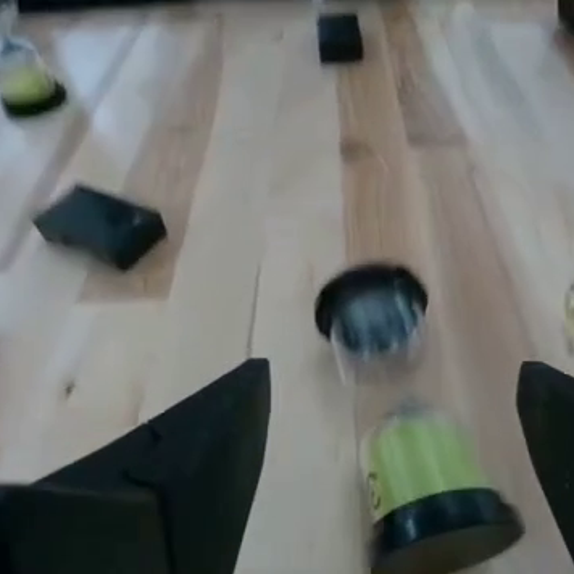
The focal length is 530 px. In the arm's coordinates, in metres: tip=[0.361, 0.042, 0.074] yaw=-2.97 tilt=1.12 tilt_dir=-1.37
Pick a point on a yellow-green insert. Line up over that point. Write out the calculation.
Yellow-green insert: pixel (395, 437)
Where the gripper would land: (396, 490)
Error right in the image: about 0.001 m
Error up in the image: about 0.018 m
Image right, in the arm's axes = (cos(yaw), sin(yaw)) = (cos(-2.97), sin(-2.97)) = (-0.985, -0.171)
Image up, in the arm's axes = (-sin(yaw), cos(yaw)) = (0.171, -0.985)
Move = error right * image right + error up * image up = 0.001 * (-0.985, -0.171) + 0.018 * (0.171, -0.985) = (0.002, -0.018) m
Goal = tip + move = (0.361, 0.042) + (0.002, -0.018) = (0.363, 0.024) m
Distance to move = sqrt(0.002^2 + (-0.018)^2) = 0.018 m
Already lined up (within 0.02 m)? 0.018 < 0.02, so yes
